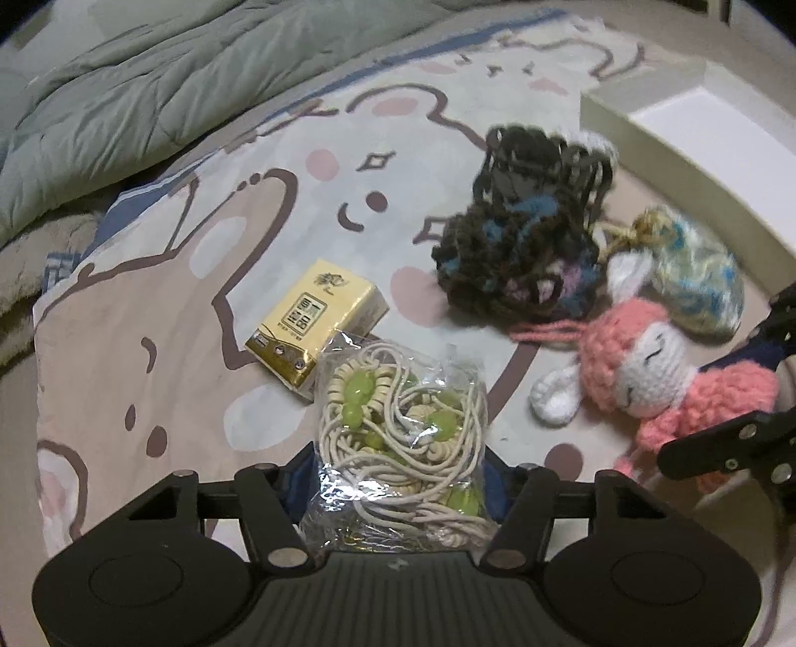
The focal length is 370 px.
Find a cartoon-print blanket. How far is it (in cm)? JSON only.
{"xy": [150, 385], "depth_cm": 24.5}
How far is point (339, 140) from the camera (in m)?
0.300
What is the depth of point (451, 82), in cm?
31.6
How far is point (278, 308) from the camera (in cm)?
21.6
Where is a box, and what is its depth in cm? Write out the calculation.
Location: (330, 299)
Edge pixels: (275, 374), (358, 276)
Size in the image = √((358 − 275)² + (374 − 276)²) = 128 px
True size ≈ 7.2 cm
Depth = focal length × true size ÷ size in the image = 370 × 7.2 ÷ 128 = 20.8 cm
